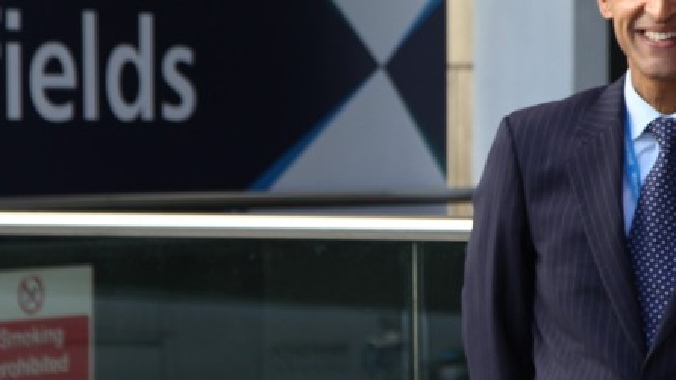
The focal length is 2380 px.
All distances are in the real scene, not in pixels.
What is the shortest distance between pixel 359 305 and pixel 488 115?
3.90m

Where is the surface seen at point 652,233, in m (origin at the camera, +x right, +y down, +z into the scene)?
(0.41, 0.06, 3.12)

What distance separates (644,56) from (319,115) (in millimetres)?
4722

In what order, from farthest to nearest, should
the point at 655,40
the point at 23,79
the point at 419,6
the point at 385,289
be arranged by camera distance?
the point at 419,6, the point at 23,79, the point at 385,289, the point at 655,40

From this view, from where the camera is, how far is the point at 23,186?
688cm

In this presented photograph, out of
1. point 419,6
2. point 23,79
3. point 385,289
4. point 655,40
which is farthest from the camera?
point 419,6

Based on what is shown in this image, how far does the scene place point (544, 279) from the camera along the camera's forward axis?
3192 millimetres

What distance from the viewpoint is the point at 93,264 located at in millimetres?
5429

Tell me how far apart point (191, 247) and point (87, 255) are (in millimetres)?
302

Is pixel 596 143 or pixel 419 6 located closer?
pixel 596 143

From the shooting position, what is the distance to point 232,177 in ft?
24.6

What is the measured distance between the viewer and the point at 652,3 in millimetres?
3114

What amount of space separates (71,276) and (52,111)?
61.2 inches

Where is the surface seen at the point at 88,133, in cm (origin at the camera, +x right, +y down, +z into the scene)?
(-74, -17, 705)

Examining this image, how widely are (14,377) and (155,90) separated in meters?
1.77

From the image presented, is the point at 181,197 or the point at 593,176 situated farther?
the point at 181,197

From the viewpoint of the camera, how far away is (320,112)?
7.83 metres

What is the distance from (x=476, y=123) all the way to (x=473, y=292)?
5.70 m

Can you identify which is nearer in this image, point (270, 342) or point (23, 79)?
point (270, 342)

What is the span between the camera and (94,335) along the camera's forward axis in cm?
559

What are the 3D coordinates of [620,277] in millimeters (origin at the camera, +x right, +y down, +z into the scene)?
(367, 114, 3086)

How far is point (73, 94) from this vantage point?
7.00 metres

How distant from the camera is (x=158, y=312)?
5.48 meters
